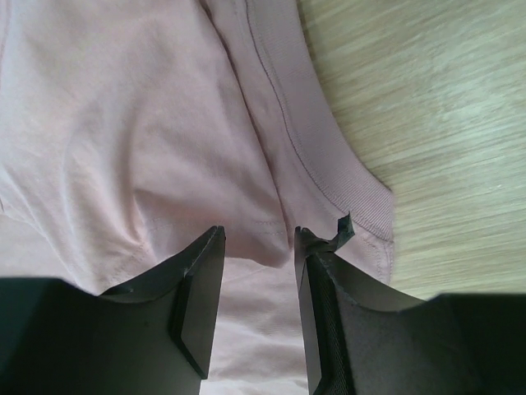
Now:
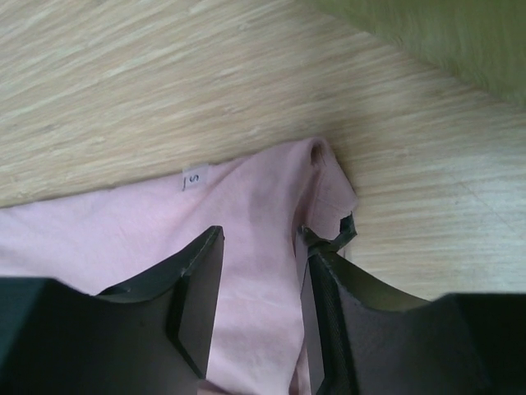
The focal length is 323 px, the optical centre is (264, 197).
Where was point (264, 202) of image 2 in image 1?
moved
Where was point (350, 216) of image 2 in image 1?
moved
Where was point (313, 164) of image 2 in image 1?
moved
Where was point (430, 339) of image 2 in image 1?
on the gripper
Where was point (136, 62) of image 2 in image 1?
out of view
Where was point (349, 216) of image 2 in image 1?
moved
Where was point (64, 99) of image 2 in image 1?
out of view
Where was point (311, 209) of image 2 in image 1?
moved
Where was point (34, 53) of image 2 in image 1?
out of view
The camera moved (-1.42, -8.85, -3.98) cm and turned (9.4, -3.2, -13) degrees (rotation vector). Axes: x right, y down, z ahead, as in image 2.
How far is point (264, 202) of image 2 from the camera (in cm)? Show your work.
Match in image 1: it moved, so can't triangulate
Estimated depth ≈ 18.2 cm
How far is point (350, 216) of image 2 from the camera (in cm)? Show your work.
Match in image 1: it moved, so can't triangulate
Estimated depth ≈ 18.4 cm
